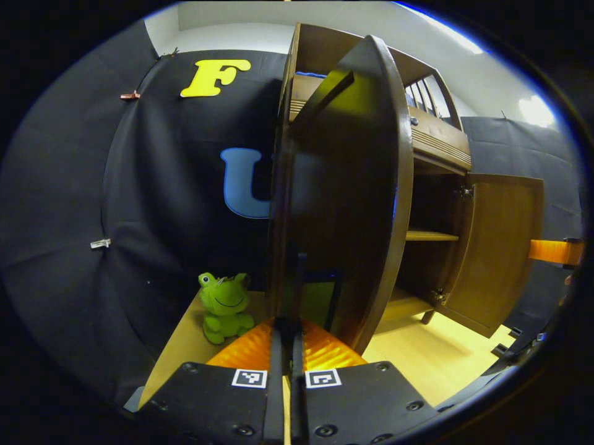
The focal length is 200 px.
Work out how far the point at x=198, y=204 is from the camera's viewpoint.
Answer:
68 cm
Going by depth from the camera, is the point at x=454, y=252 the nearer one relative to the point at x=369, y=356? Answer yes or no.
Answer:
no
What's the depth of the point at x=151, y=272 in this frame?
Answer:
64 cm
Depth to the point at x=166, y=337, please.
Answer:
67 cm
